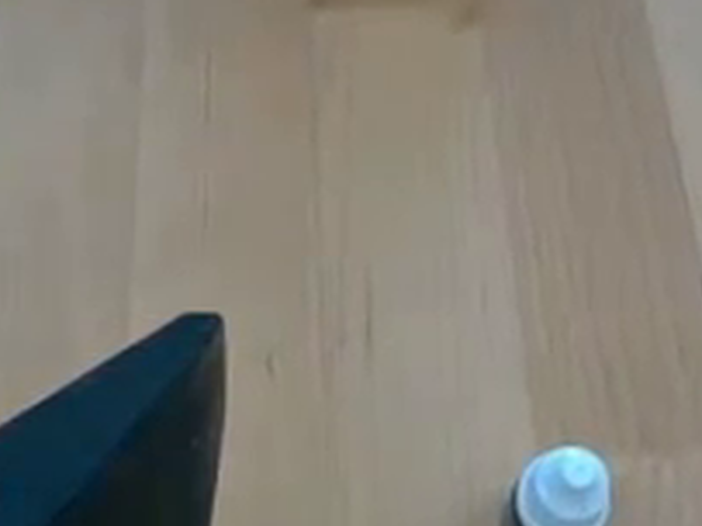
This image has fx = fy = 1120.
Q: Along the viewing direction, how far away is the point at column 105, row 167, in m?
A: 0.292
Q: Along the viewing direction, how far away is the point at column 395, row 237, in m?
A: 0.282
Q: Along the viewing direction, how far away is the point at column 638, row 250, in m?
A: 0.279
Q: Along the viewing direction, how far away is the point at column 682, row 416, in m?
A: 0.261
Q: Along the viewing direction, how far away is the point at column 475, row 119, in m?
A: 0.297
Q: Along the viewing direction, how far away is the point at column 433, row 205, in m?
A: 0.286
